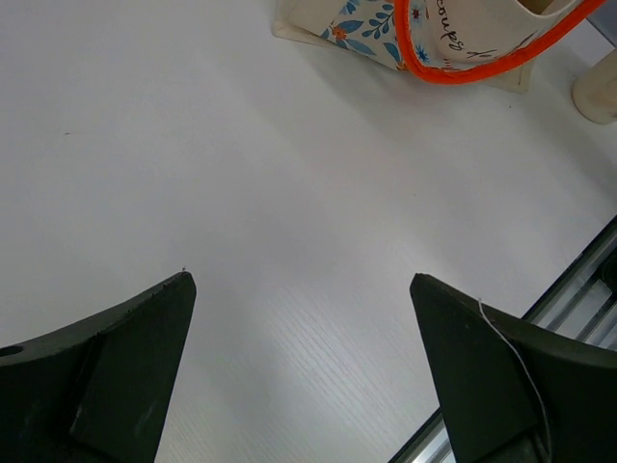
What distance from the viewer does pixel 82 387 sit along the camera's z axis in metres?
0.075

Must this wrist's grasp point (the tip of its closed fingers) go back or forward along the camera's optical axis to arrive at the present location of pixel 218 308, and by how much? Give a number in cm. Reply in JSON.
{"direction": "forward", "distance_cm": 19.3}

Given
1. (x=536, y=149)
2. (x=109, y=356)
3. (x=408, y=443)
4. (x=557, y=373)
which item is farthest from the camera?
(x=536, y=149)

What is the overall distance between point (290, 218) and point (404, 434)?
0.228m

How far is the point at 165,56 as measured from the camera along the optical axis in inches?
16.19

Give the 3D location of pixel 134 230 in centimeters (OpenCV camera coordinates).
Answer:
(-16.4, -0.5, 34.9)

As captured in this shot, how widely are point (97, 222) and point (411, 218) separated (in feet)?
1.022

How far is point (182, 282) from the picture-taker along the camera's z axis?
0.442 ft

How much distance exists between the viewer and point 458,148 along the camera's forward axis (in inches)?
17.59

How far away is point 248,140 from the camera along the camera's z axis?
0.398m

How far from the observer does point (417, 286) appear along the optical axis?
5.78 inches

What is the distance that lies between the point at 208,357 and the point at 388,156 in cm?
28.2

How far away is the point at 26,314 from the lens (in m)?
0.312

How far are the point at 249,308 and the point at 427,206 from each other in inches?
8.70

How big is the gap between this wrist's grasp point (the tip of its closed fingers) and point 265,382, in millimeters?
216

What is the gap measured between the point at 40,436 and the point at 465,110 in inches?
19.90

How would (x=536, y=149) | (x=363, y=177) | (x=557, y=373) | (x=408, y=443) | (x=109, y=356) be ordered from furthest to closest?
(x=536, y=149)
(x=363, y=177)
(x=408, y=443)
(x=109, y=356)
(x=557, y=373)

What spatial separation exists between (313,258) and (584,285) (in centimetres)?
31.3

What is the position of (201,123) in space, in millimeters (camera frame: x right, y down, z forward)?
(-115, -117, 394)

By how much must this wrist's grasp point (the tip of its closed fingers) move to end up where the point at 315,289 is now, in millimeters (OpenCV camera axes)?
(7, 34, 215)

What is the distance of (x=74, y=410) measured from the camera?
0.073 metres

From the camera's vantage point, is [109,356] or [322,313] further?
[322,313]

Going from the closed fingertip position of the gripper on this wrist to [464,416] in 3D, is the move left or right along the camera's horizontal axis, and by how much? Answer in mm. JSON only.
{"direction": "right", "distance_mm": 44}

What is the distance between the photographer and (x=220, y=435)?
312 mm

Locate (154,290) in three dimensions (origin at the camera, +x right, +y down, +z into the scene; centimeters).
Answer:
(-5.0, 1.8, 12.0)

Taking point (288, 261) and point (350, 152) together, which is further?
point (350, 152)

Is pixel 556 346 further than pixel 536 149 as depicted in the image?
No
